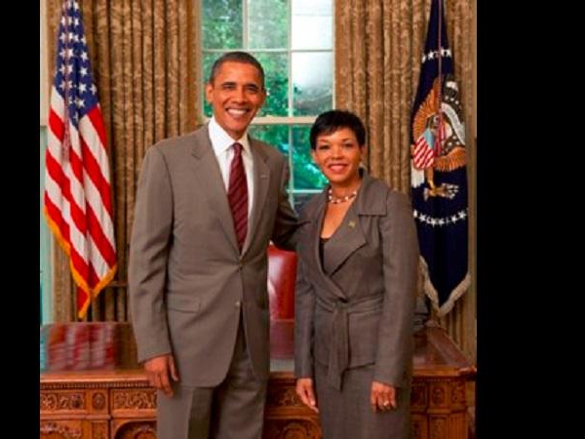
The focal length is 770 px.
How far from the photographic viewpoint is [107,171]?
426cm

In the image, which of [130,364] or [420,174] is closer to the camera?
[130,364]

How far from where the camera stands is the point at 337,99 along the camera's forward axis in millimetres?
4560

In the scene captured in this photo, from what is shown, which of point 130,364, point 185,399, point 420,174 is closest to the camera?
point 185,399

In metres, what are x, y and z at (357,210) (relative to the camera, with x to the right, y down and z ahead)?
(0.17, -0.02, 2.06)

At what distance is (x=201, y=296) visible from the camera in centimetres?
200

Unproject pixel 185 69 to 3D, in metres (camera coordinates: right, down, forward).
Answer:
(-0.62, -0.87, 4.45)

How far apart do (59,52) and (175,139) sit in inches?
95.0

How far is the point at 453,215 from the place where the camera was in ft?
14.3

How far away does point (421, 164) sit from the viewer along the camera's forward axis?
4343 mm

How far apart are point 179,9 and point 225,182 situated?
2.66 m

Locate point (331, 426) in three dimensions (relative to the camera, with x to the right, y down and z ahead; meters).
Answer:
(0.11, 0.55, 2.06)

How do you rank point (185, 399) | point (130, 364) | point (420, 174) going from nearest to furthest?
1. point (185, 399)
2. point (130, 364)
3. point (420, 174)

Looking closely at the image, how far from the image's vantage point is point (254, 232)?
2042mm

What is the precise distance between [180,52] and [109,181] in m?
0.86

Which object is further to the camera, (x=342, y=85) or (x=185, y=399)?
(x=342, y=85)

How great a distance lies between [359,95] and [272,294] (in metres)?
1.65

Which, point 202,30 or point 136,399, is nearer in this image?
point 136,399

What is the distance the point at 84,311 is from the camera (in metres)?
4.27

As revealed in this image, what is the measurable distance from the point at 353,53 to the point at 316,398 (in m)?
2.80

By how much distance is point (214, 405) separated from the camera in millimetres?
2040

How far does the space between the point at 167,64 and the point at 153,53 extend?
0.10m

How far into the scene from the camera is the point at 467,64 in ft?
14.5
